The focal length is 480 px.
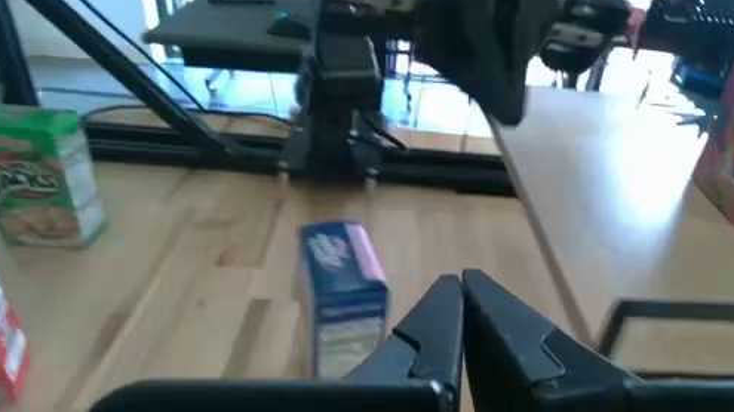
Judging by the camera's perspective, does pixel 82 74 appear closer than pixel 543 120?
No

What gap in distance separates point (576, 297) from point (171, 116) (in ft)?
1.671

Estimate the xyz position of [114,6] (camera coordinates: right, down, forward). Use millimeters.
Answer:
(-1612, -1287, 3266)

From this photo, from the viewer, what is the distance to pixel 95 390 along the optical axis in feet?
1.151

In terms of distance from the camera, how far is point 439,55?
0.265 m

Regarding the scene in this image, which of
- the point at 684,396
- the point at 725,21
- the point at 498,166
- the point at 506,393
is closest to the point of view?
the point at 684,396

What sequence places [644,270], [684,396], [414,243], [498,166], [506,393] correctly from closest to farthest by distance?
[684,396]
[506,393]
[644,270]
[414,243]
[498,166]

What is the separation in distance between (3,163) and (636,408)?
517mm

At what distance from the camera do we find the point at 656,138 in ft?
1.389

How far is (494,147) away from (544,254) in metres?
0.445

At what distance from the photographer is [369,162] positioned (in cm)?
60.9

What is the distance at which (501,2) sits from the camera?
0.827 feet

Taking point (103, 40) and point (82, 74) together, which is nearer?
point (103, 40)

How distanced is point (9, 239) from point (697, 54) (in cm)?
241.8

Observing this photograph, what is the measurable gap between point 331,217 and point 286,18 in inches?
22.74

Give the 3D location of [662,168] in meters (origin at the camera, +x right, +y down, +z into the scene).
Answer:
(0.241, -0.031, 0.368)

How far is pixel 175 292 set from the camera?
17.15 inches

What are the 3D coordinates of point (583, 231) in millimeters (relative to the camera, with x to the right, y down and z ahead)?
(134, 16, 285)

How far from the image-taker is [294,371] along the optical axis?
0.369 metres

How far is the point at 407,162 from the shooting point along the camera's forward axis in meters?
0.642

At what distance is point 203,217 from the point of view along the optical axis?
0.536 meters

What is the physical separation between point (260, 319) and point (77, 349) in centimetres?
13.0

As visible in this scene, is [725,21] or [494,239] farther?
[725,21]
